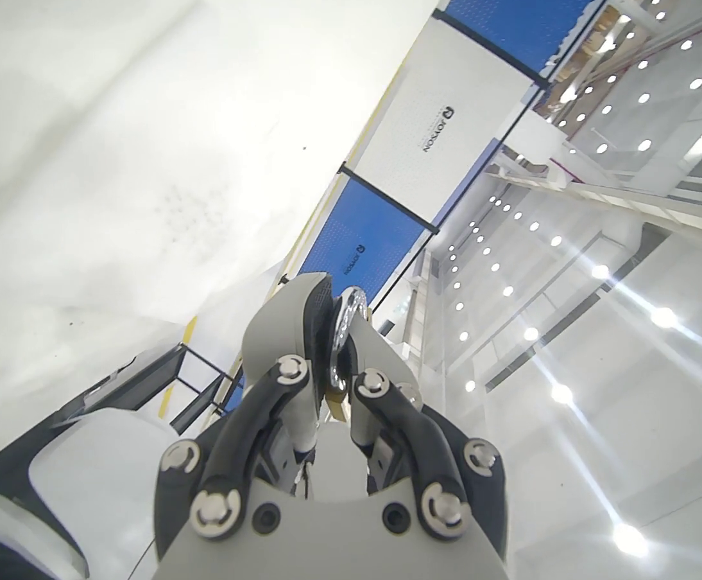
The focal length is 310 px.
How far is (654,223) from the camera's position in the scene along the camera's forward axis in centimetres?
683.5

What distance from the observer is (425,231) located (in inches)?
127.21

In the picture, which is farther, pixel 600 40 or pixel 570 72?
pixel 570 72

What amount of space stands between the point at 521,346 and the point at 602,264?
118.52 inches

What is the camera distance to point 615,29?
7.597 metres

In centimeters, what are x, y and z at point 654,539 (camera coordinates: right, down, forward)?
(550.3, 445.3, 483.9)

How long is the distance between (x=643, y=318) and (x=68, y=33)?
9719mm

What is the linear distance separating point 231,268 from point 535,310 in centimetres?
993.8

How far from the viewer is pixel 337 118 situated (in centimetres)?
46.5

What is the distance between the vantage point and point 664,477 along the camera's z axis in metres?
5.245

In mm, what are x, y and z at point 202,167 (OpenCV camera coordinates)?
(-126, -104, 258)

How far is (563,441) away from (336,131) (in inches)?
343.23

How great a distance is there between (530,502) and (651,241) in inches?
264.72

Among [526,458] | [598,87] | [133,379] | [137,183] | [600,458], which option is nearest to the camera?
[137,183]

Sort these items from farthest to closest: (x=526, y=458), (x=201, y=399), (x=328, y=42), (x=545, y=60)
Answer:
1. (x=526, y=458)
2. (x=545, y=60)
3. (x=201, y=399)
4. (x=328, y=42)

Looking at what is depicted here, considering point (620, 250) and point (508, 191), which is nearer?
point (620, 250)

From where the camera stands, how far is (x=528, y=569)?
19.233 feet

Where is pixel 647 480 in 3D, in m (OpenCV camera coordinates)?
(5.705, 3.634, 5.409)

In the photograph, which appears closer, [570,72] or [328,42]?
[328,42]

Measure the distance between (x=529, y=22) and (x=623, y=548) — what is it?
828.0 cm

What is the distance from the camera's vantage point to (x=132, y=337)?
332 millimetres

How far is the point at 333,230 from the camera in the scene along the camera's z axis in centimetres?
354.7

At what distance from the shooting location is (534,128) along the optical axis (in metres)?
8.344
